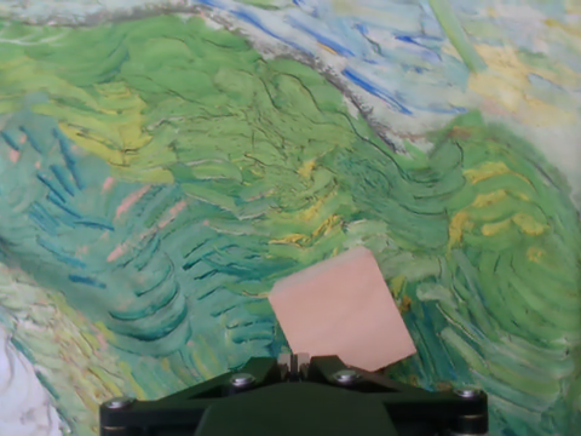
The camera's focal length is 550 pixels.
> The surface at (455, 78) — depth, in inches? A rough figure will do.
It's 14 in away.
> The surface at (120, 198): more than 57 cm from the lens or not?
no
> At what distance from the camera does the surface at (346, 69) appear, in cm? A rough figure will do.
Close to 34 cm.
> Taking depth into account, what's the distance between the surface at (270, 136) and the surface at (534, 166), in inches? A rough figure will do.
About 7 in, straight-line.
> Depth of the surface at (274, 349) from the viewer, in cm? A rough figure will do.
35 cm.
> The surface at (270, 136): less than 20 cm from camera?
no
